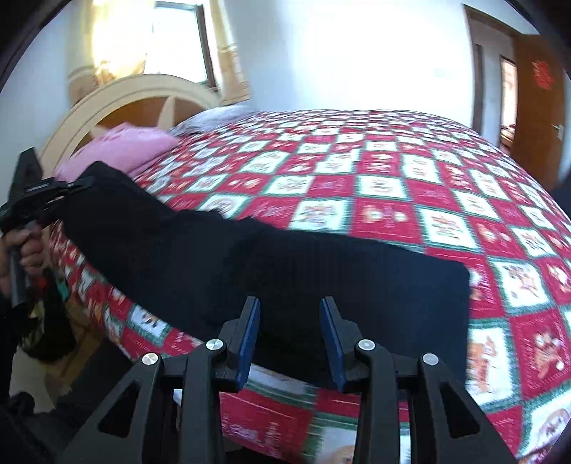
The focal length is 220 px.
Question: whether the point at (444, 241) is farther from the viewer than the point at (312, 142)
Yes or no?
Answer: No.

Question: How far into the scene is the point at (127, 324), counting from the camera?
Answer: 23.1 cm.

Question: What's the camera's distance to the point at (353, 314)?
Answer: 17.7 cm.

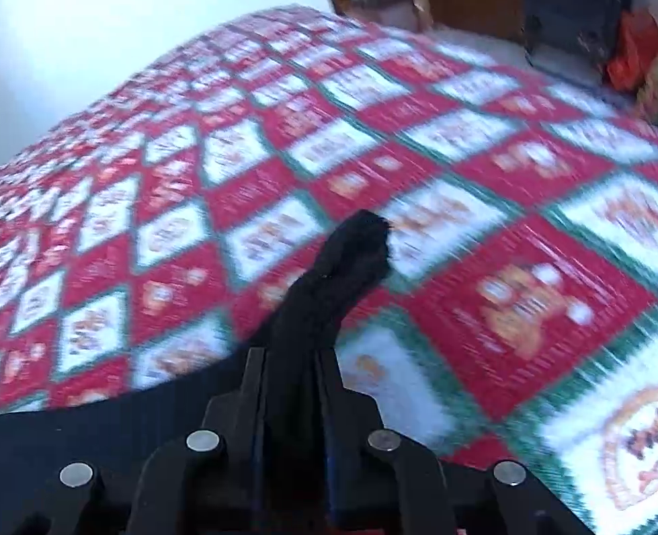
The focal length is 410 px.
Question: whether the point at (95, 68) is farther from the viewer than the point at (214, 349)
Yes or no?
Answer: Yes.

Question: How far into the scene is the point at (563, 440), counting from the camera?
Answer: 12.4 cm.

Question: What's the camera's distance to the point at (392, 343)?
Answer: 20.5 cm.

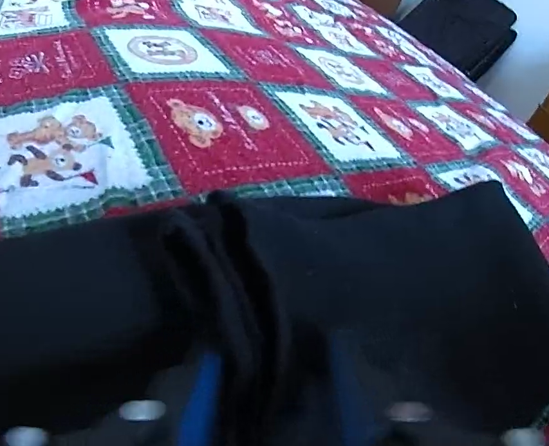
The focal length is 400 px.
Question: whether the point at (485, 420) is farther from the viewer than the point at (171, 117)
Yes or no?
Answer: No.

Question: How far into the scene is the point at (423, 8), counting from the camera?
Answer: 199.0 cm.

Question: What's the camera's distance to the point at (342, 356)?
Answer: 9.6 cm.

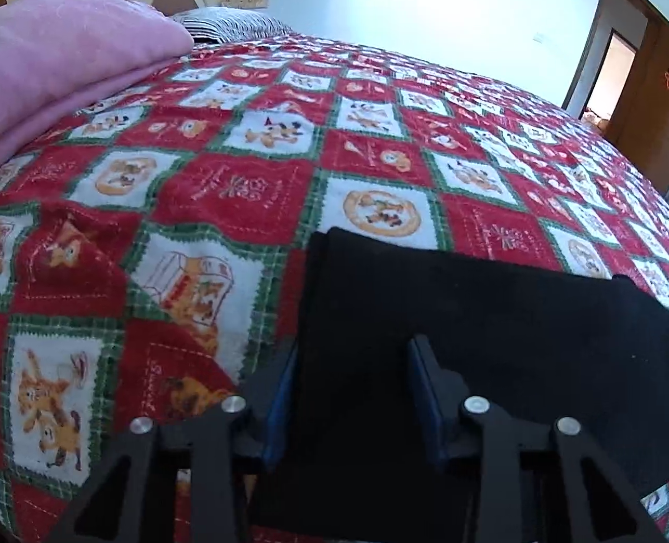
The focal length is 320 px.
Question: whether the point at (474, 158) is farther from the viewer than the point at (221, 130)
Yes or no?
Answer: Yes.

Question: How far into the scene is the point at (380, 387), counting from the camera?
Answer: 10.8 cm.

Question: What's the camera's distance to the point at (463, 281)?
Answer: 13.9 cm.

